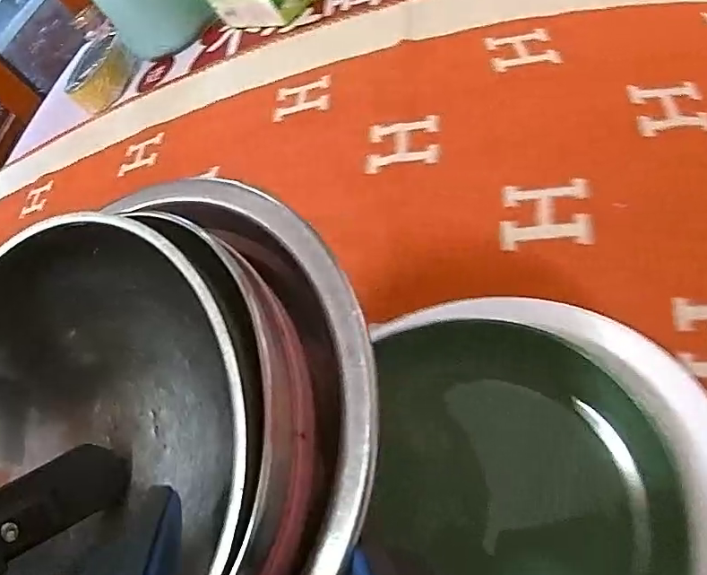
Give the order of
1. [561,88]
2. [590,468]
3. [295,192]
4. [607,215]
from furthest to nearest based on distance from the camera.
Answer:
1. [295,192]
2. [561,88]
3. [607,215]
4. [590,468]

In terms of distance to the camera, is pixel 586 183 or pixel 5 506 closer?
pixel 5 506

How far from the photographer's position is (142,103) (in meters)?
0.54

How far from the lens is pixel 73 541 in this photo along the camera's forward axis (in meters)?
0.13

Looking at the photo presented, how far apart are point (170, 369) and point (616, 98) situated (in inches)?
11.73

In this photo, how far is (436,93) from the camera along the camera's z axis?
1.164 feet

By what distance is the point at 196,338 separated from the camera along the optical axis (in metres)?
0.14

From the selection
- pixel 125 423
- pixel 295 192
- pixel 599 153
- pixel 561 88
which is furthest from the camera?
pixel 295 192

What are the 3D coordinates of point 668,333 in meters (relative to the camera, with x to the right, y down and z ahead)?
(0.142, 0.015, 0.216)

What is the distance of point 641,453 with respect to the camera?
180 millimetres

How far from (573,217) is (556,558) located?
16.4 centimetres

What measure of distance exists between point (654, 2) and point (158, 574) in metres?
0.45

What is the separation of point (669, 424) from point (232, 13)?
1.771 ft

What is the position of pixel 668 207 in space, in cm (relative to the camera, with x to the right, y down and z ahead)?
(16.2, -4.5, 24.6)

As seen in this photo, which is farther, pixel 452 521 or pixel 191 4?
pixel 191 4

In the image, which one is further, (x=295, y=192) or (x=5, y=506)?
(x=295, y=192)

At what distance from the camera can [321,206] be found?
0.34 metres

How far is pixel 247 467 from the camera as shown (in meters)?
0.10

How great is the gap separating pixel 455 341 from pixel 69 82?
0.60 metres

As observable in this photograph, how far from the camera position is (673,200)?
0.25m

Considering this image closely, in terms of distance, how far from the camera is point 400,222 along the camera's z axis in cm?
30.8

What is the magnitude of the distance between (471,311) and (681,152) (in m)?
0.16

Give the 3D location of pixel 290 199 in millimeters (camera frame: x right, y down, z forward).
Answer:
(-40, -58, 357)
